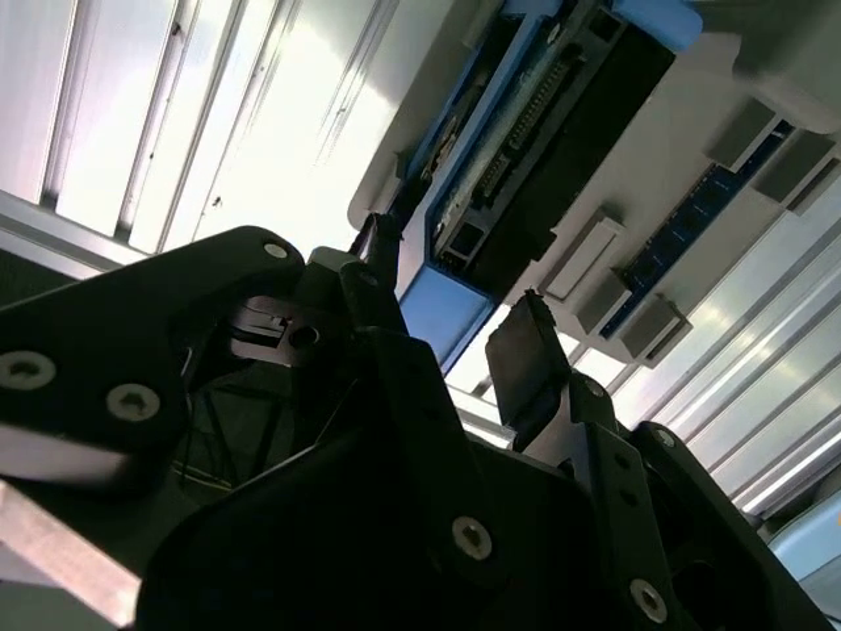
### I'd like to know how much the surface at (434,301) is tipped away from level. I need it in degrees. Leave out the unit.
3

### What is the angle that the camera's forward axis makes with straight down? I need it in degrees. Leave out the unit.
31

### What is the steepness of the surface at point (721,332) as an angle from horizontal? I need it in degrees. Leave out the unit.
0

